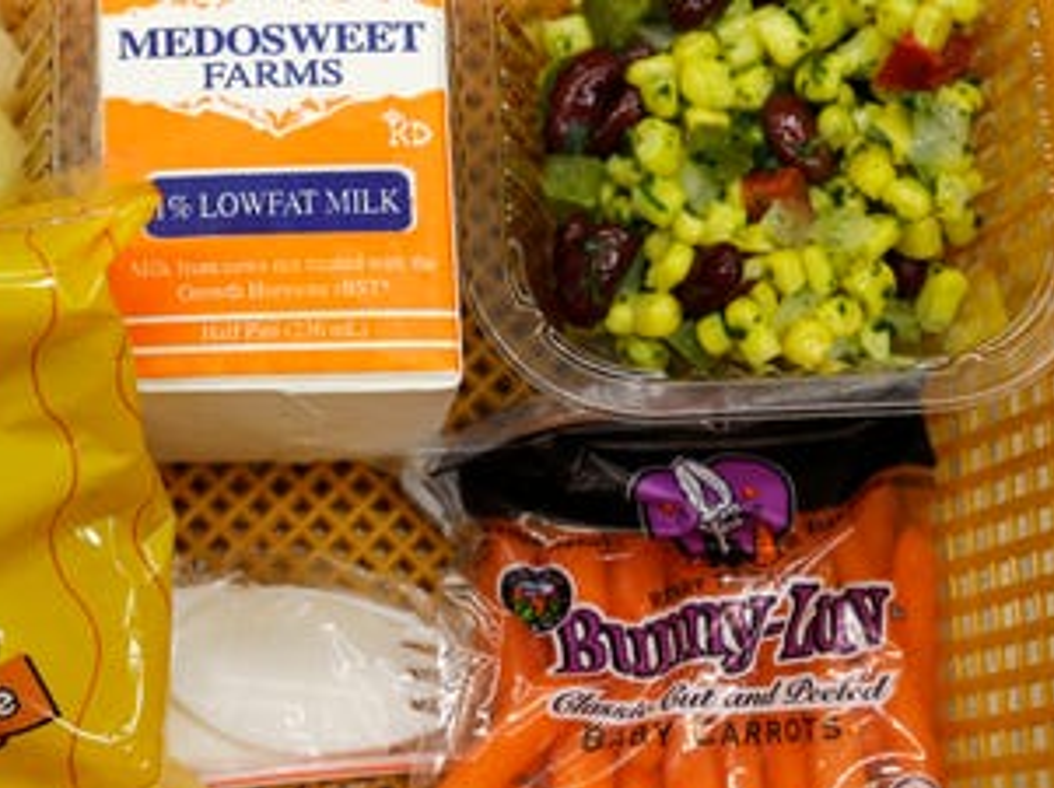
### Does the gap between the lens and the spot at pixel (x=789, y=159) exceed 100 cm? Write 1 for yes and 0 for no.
0

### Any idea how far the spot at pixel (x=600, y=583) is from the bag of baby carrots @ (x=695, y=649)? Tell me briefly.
Looks like 2.5 cm.

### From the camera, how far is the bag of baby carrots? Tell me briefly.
Maybe 46.0 cm.

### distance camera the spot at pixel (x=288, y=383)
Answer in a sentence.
The depth is 41.6 cm.

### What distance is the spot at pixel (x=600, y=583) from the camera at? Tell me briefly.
Close to 46.4 cm.

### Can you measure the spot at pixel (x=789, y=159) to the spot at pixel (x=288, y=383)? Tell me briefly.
About 11.3 cm apart.

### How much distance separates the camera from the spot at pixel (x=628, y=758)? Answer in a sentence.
I'd estimate 45.7 cm.

